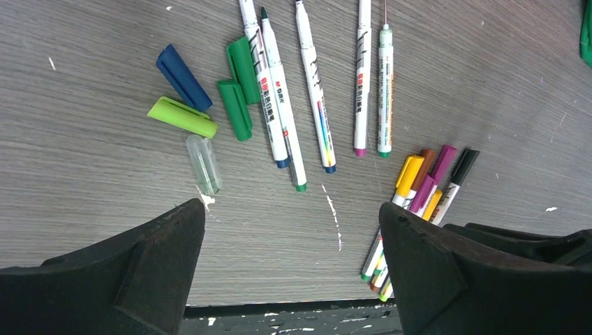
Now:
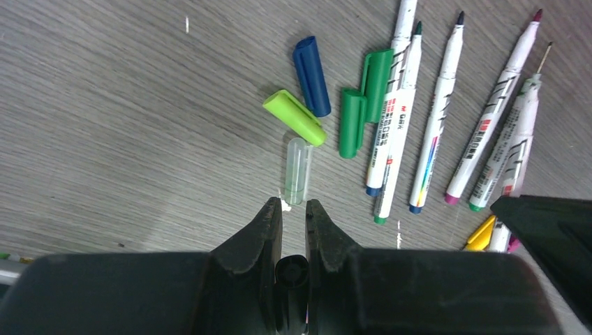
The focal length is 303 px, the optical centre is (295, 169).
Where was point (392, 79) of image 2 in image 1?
[256, 62]
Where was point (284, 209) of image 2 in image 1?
[208, 202]
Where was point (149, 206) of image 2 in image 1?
[79, 233]
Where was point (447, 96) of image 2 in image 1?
[312, 63]
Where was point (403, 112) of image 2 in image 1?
[278, 87]
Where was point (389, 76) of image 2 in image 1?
[253, 59]
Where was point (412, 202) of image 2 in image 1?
[325, 164]
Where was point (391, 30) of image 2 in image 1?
[241, 20]
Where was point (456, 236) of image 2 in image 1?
[383, 184]
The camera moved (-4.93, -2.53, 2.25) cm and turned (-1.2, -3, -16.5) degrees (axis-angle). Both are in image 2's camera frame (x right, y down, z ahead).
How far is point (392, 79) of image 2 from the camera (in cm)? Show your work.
Same point in image 1: (256, 62)
Lens distortion: small
Without the rotation = (256, 62) rotated by (1.2, 3, 16.5) degrees = (305, 51)
Shift in x = 305 - 392 = -87 px
Pixels from centre = 305 - 295 = 10 px
Depth = (focal length × move right - pixels from centre × move ahead) / shift = (303 × (-4.93) - 10 × 2.25) / (-87) = (-1493.79 - 22.5) / (-87) = -1516.29 / (-87) = 17.4 cm
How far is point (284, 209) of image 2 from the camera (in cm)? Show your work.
Same point in image 1: (208, 202)
Lens distortion: small
Without the rotation = (208, 202) rotated by (1.2, 3, 16.5) degrees = (220, 172)
Shift in x = 220 - 284 = -64 px
Pixels from centre = 220 - 295 = -75 px
Depth = (focal length × move right - pixels from centre × move ahead) / shift = (303 × (-4.93) - (-75) × 2.25) / (-64) = (-1493.79 - (-168.75)) / (-64) = -1325.04 / (-64) = 20.7 cm
